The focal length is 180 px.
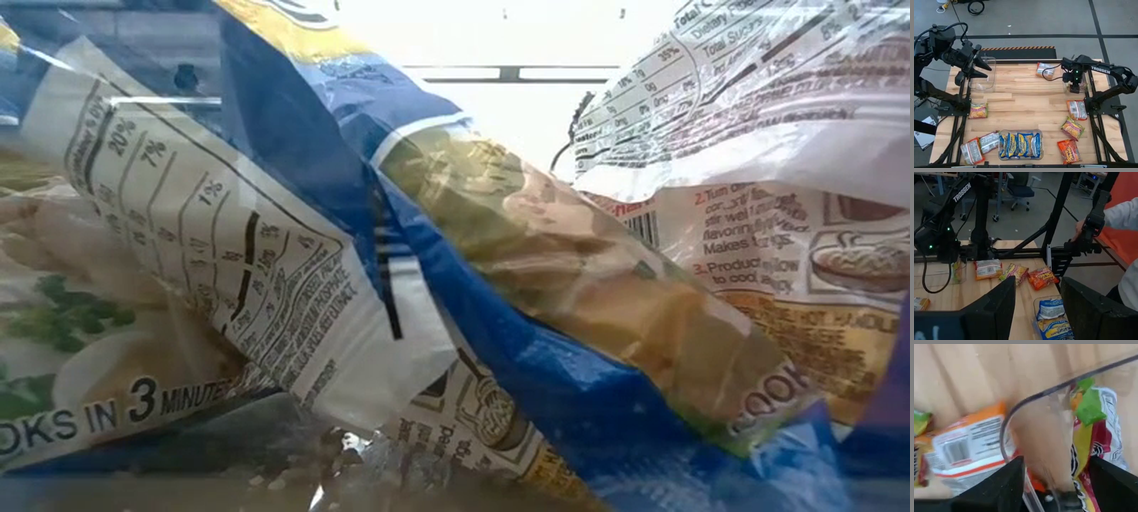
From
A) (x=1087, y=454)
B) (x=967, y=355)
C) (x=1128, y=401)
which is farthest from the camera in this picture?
(x=967, y=355)

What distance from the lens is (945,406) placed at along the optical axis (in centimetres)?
23.5

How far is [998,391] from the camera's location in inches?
8.14

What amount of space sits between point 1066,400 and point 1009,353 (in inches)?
3.07

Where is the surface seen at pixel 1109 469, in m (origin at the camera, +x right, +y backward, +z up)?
(0.041, -0.080, -0.020)

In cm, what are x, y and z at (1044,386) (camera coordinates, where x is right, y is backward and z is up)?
(2.1, -19.1, 4.5)

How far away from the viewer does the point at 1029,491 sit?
21.1cm

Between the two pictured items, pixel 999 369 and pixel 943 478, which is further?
pixel 943 478

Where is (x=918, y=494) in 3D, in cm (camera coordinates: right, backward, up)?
(-19.6, -33.2, -12.2)

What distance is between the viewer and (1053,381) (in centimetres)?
18.6

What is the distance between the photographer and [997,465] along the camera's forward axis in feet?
0.653

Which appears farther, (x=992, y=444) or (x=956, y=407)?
(x=956, y=407)

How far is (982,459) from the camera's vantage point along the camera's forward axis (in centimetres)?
20.4

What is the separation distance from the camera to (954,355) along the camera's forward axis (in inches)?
7.99

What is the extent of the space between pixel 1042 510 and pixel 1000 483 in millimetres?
169

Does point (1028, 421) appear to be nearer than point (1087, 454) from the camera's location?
No

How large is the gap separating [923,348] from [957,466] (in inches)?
5.50

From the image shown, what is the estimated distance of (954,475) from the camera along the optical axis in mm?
216

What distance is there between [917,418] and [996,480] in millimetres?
202

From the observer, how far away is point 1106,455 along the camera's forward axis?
103mm

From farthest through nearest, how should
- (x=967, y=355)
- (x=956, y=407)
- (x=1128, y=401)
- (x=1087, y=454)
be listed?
(x=956, y=407) → (x=967, y=355) → (x=1128, y=401) → (x=1087, y=454)

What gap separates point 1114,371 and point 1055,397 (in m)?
0.065

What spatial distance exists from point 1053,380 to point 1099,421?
0.321ft
